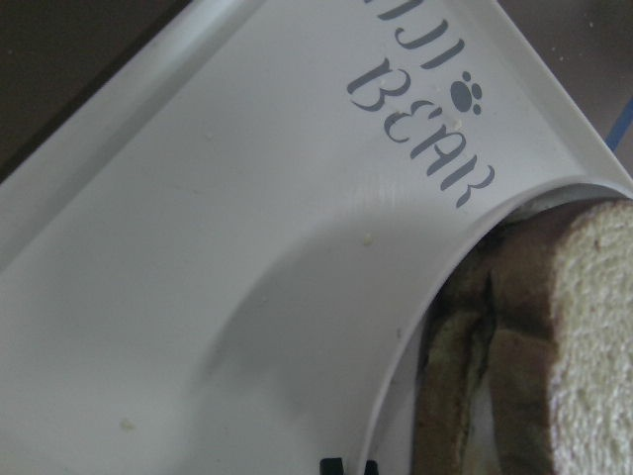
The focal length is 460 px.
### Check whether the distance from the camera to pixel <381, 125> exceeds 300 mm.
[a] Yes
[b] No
[b]

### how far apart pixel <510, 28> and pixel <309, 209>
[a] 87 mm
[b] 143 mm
[b]

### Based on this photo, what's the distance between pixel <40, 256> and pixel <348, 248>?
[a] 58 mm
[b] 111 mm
[b]

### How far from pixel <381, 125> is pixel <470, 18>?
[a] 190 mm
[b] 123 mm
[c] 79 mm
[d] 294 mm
[c]

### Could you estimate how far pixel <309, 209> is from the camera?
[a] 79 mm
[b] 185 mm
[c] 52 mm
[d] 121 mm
[b]

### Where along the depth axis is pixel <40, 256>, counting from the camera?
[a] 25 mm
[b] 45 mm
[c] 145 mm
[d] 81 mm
[c]

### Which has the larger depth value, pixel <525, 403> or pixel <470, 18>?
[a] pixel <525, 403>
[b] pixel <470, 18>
[b]

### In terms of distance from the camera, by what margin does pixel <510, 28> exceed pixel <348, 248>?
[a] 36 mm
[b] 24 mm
[a]

